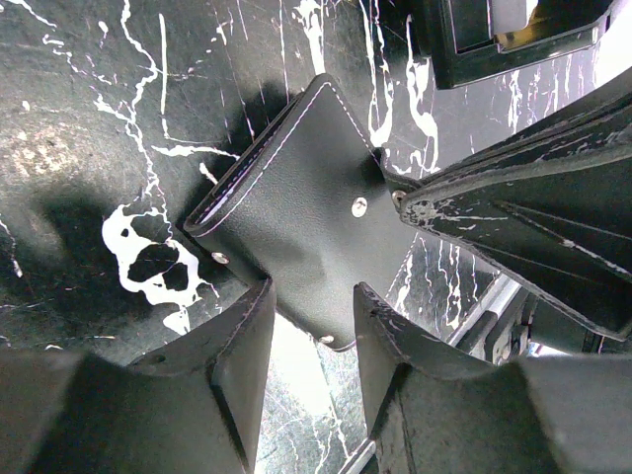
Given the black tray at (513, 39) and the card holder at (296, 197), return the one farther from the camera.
Of the pair the black tray at (513, 39) and the card holder at (296, 197), the one farther out is the black tray.
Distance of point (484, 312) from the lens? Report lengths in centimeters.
Point (484, 312) sits 37.0cm from the camera.
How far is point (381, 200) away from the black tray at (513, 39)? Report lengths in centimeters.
From point (381, 200) to the black tray at (513, 39) it is 9.2cm.
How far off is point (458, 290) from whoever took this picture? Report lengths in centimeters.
The camera is separated from point (458, 290) by 30.4cm.
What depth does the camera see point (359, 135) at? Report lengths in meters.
Point (359, 135) has a depth from the camera of 0.162m.
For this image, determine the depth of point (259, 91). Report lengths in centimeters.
The distance between the lens and point (259, 91) is 14.4cm.
